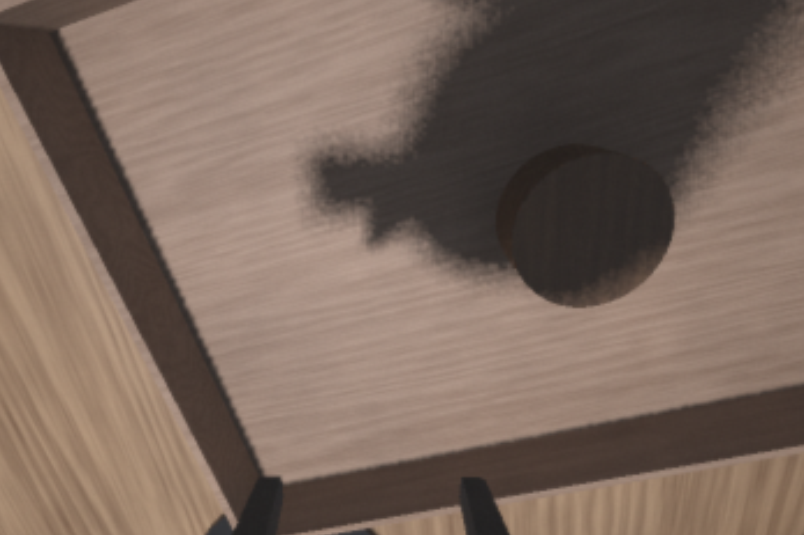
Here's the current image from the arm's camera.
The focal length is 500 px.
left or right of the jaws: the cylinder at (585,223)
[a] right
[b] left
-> a
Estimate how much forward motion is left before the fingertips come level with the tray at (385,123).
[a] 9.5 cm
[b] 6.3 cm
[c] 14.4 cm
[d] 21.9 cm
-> a
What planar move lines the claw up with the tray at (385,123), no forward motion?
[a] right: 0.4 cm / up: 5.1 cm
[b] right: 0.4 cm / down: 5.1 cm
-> a
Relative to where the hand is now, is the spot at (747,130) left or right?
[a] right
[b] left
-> a
